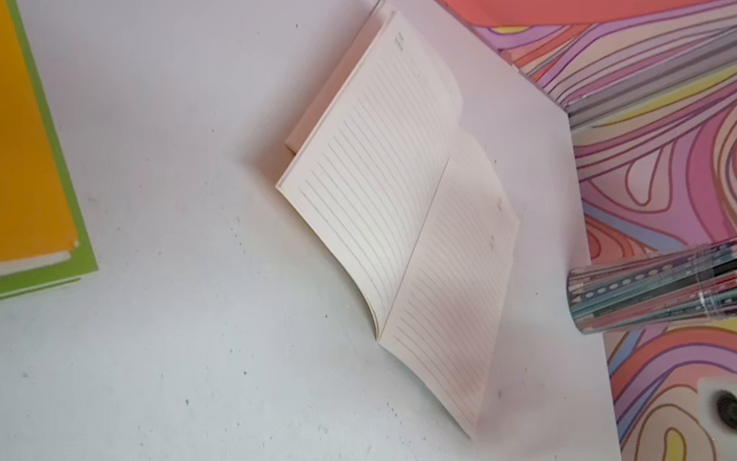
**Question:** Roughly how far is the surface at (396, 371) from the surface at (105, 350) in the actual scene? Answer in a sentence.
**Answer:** My estimate is 20.4 cm.

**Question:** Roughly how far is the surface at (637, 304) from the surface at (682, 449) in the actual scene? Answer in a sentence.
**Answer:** My estimate is 24.3 cm.

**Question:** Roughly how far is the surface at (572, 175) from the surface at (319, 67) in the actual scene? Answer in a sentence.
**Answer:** My estimate is 49.4 cm.

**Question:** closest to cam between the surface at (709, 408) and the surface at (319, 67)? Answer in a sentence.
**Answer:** That's the surface at (709, 408).

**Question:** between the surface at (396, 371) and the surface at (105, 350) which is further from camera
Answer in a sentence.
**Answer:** The surface at (396, 371) is the more distant one.

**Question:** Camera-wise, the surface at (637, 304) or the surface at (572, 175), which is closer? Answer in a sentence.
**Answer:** The nearer one is the surface at (637, 304).

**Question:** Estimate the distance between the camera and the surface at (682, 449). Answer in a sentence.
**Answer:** It's 63.6 cm away.

